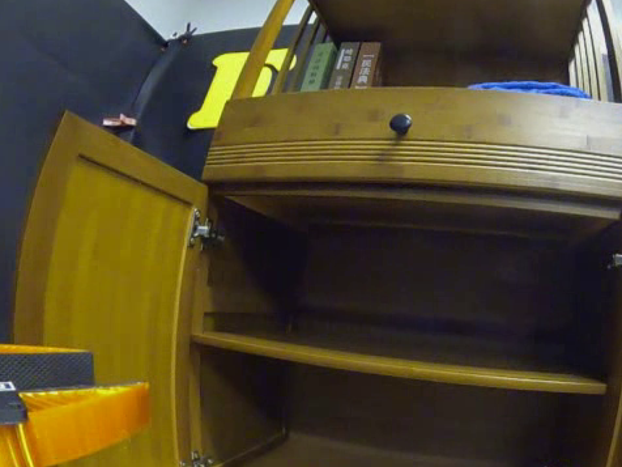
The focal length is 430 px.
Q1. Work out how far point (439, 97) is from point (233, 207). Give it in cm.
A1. 34.1cm

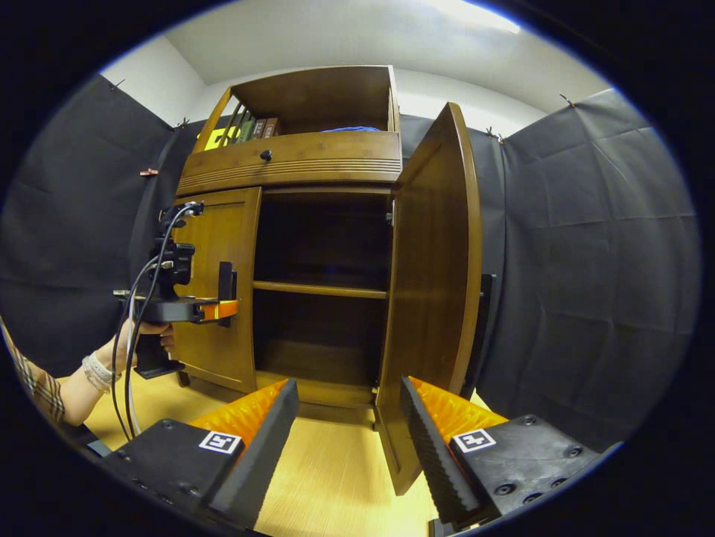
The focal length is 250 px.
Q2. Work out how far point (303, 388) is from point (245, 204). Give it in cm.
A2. 51.5cm

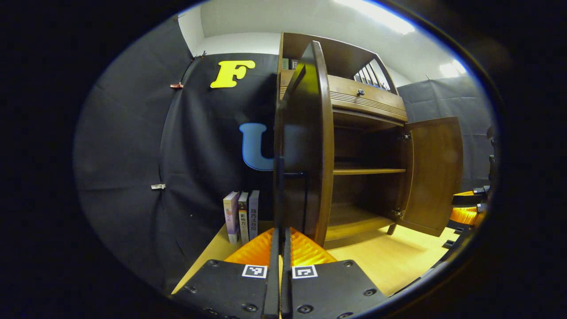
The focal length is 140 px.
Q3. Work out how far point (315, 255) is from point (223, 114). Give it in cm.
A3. 90.1cm

